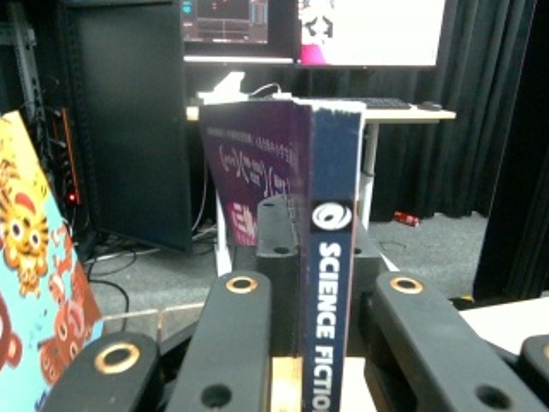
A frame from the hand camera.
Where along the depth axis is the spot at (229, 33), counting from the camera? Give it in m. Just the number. 1.53
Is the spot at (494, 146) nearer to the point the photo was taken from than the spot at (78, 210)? No
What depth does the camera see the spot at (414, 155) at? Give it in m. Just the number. 2.26
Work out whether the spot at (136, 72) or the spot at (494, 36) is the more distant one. spot at (494, 36)
